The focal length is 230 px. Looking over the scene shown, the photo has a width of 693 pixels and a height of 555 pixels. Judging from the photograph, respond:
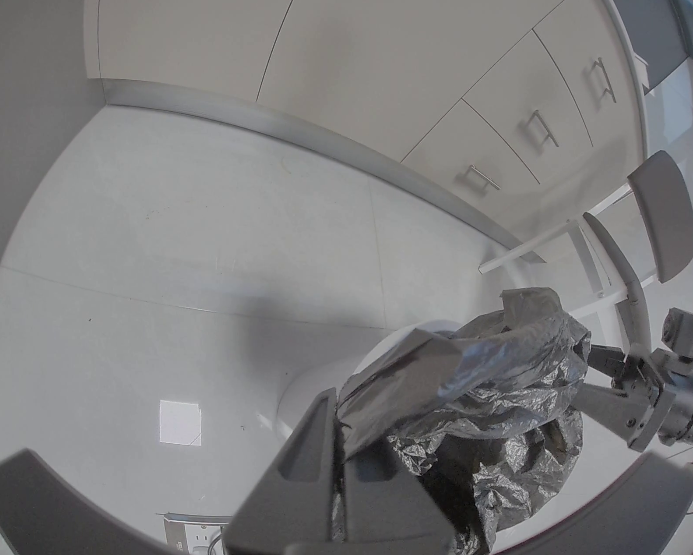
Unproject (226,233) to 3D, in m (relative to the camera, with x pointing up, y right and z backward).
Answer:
(0.080, -0.215, -0.373)

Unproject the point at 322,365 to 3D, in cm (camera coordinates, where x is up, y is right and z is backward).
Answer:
(-15.1, -4.0, -37.2)

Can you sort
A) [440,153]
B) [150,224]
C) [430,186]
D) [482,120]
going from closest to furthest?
1. [150,224]
2. [482,120]
3. [440,153]
4. [430,186]

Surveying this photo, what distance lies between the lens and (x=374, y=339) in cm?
44.8

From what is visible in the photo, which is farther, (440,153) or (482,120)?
(440,153)

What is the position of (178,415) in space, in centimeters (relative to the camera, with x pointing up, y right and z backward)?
(-19.2, -23.0, -23.5)

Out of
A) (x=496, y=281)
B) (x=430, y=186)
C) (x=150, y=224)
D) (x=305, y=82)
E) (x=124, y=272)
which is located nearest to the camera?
(x=124, y=272)

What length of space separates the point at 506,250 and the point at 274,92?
1238 mm

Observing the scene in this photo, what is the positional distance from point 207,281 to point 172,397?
184mm

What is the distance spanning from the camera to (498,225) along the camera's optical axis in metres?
0.876

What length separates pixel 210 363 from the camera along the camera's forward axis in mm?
286

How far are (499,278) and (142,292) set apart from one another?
115.0 centimetres

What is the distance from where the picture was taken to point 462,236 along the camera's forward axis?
2.708 ft

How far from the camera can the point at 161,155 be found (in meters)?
0.350

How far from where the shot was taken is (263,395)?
30.7 cm

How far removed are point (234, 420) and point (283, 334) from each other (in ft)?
0.507

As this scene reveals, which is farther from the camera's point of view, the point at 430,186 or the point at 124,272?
the point at 430,186

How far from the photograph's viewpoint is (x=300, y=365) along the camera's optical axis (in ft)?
1.160

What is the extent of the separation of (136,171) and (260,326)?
0.399m

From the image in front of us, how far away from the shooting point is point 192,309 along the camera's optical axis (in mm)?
300

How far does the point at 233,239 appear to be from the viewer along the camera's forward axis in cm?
37.5

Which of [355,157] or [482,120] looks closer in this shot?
[482,120]

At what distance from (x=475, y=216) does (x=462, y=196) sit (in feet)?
0.747
